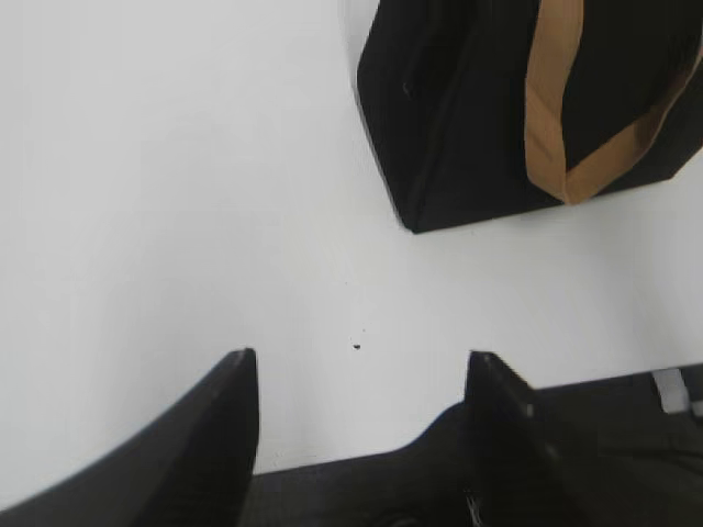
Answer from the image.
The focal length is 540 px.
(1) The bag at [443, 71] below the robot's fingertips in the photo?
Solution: No.
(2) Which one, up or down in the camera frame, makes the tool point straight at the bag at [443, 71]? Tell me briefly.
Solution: Up from the camera's view.
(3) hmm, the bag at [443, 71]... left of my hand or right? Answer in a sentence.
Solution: Pretty sure it's right.
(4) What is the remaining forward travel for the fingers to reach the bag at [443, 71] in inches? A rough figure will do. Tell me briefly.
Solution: The bag at [443, 71]: 8 inches.
